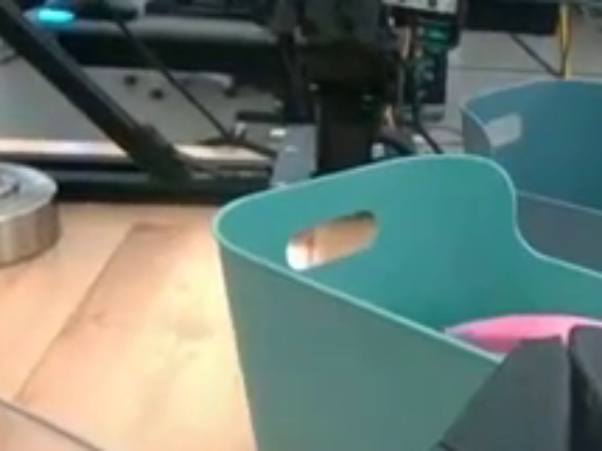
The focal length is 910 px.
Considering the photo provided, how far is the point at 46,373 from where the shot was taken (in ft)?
1.688

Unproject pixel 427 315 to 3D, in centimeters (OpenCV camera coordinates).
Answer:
(6.9, 4.8, 48.6)

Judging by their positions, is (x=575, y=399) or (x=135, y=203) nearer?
(x=575, y=399)

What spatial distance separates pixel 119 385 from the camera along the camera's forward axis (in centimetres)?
50.3

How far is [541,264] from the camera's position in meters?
0.461

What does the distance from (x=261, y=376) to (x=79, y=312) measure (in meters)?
0.243

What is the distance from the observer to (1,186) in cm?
68.5

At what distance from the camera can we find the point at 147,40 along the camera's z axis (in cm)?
126.9

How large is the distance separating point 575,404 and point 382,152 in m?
0.697

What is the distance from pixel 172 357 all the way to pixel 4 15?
337 millimetres

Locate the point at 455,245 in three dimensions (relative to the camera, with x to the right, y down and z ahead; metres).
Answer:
(0.083, 0.011, 0.480)

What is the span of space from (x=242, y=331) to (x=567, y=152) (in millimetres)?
420

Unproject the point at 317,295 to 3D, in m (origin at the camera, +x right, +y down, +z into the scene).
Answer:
(0.007, 0.024, 0.319)

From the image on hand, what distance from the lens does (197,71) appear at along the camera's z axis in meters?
1.276

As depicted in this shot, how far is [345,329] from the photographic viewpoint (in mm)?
315

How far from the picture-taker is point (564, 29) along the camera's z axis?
1269mm

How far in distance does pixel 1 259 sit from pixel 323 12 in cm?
28.4

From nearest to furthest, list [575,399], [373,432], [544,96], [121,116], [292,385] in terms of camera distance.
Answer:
[575,399], [373,432], [292,385], [544,96], [121,116]

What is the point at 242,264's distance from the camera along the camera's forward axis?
1.151ft

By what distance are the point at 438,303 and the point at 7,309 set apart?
268mm

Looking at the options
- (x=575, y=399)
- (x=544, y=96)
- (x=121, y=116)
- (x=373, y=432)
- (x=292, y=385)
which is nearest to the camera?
(x=575, y=399)
